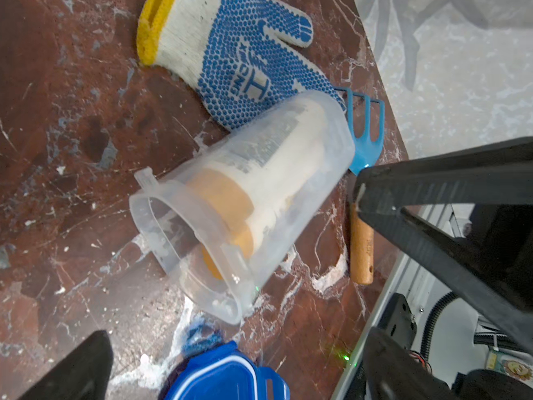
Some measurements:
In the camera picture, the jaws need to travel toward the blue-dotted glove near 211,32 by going up.
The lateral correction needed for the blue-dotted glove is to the left.
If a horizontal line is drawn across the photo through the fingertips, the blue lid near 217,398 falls below it.
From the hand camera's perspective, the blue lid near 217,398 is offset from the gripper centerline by 13 cm down.
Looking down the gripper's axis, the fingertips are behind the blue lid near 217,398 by 5 cm.
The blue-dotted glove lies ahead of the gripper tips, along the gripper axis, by 17 cm.
